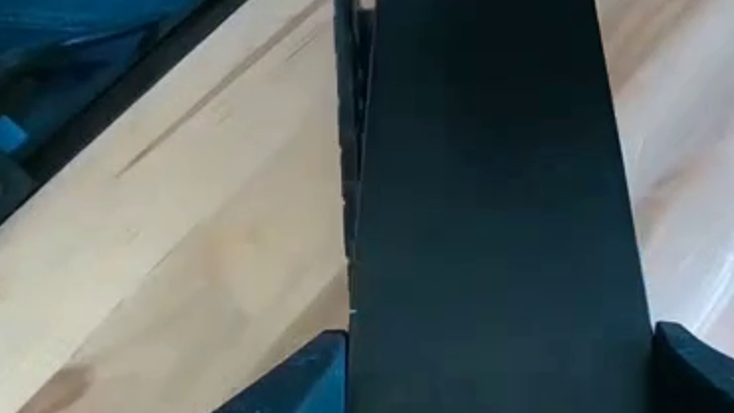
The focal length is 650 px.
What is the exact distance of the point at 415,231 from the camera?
11.2 centimetres

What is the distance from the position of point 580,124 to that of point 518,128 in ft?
0.040

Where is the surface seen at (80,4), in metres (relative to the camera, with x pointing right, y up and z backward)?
(-0.222, 0.157, -0.547)

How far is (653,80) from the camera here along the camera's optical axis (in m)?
0.195

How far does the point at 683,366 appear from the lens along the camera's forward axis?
0.273ft

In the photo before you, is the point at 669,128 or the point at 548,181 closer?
the point at 548,181

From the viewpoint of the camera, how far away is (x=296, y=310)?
0.604 ft

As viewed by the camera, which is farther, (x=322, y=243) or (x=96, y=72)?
(x=96, y=72)

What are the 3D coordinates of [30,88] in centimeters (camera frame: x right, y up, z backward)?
(-10.4, 3.6, -21.9)

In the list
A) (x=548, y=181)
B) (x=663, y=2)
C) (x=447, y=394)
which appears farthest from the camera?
(x=663, y=2)

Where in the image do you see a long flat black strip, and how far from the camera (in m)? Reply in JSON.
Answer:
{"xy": [485, 134], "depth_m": 0.122}

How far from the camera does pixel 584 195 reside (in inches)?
4.45

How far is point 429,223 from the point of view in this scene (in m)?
0.113

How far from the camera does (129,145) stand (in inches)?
8.76

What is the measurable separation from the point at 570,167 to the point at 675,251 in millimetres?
74

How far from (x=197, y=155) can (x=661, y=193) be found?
144 millimetres

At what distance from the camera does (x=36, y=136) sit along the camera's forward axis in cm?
23.2

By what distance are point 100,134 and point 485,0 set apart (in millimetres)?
143
